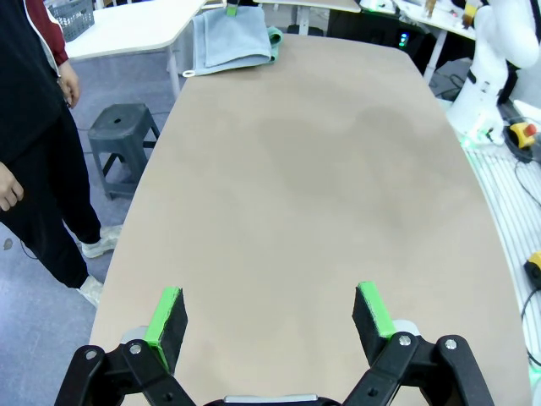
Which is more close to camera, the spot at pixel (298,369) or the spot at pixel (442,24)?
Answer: spot at pixel (298,369)
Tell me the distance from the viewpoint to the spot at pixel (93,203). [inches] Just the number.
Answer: 59.5
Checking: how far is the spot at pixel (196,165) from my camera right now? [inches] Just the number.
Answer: 18.9
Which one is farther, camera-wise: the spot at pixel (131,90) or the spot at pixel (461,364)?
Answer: spot at pixel (131,90)
